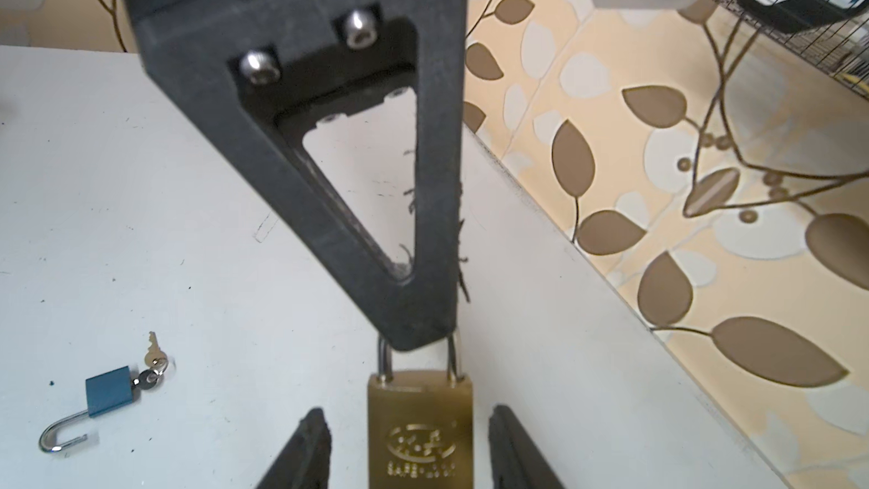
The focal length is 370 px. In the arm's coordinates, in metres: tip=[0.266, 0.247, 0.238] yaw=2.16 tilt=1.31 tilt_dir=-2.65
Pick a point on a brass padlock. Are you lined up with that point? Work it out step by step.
Brass padlock: at (418, 400)
Spot straight below the gripper: (407, 427)
Error right in the picture ≈ -0.004 m
Error up in the picture ≈ 0.000 m
Picture right, in the arm's axes = (cos(yaw), sin(yaw)) = (cos(2.16), sin(2.16)) = (-0.556, 0.831)
Picture up, in the arm's axes = (-sin(yaw), cos(yaw)) = (-0.831, -0.556)
Move = error right × picture right + error up × picture up = -0.004 × (-0.556, 0.831) + 0.000 × (-0.831, -0.556) = (0.002, -0.003) m
Goal = tip + move = (0.266, 0.247) + (0.002, -0.003) = (0.268, 0.244) m
Length of the move = √(0.002² + (-0.003)²) = 0.004 m
Lined up (within 0.02 m)? 0.004 < 0.02, so yes
